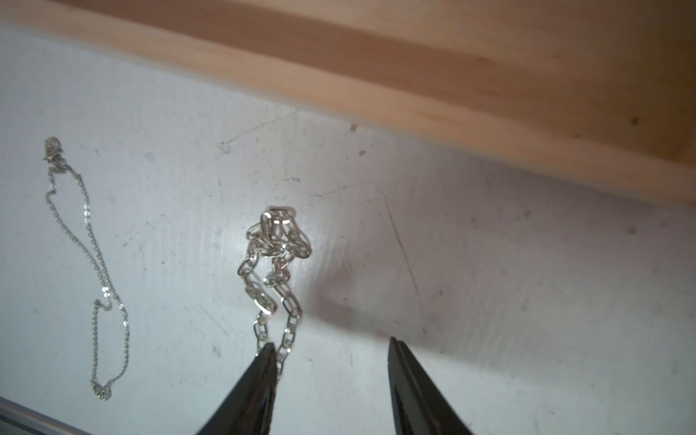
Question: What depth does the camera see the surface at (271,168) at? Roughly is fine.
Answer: Looks like 4 in.

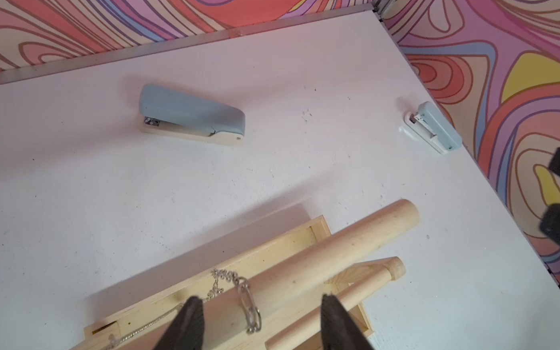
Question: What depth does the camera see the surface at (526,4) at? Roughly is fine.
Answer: Looks like 19 in.

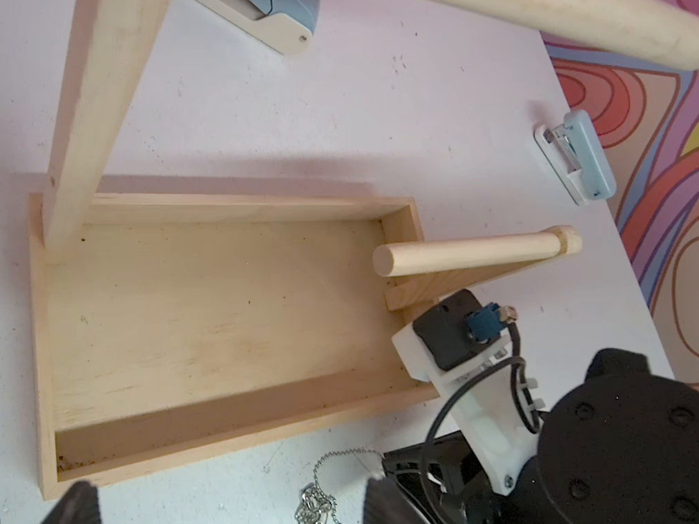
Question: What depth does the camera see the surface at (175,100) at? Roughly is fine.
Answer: Looks like 13 in.

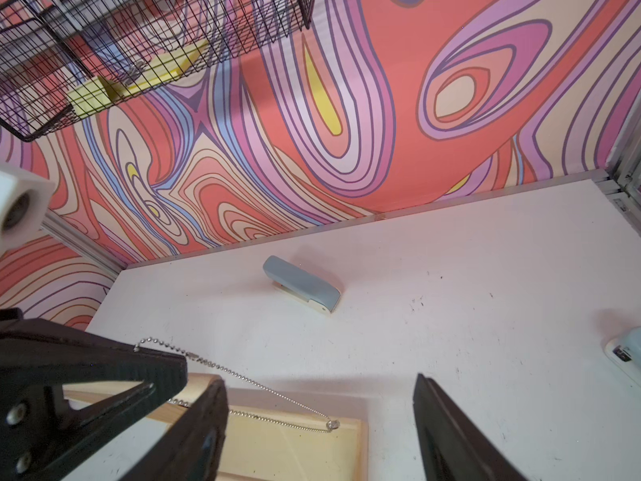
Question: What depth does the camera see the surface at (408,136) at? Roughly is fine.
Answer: Looks like 19 in.

